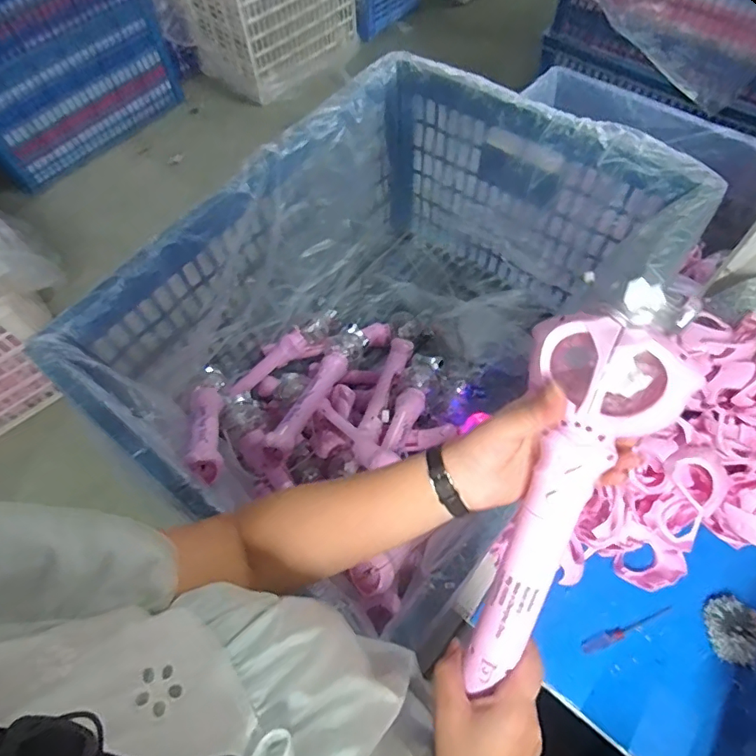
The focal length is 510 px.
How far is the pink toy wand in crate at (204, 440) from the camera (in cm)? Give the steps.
Edge pixels: (206, 386), (206, 483)
Physical span ~ 14.9 cm
Span in pixels = 483 - 386 = 97 px
Distance from the camera = focal length * physical span / span in pixels = 510 * 14.9 / 97 = 78.3 cm
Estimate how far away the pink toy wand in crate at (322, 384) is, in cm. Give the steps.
Edge pixels: (359, 329), (269, 455)
Physical span ~ 29.2 cm
Span in pixels = sqrt((359 - 269)**2 + (455 - 329)**2) = 155 px
Distance from the camera = focal length * physical span / span in pixels = 510 * 29.2 / 155 = 96.1 cm
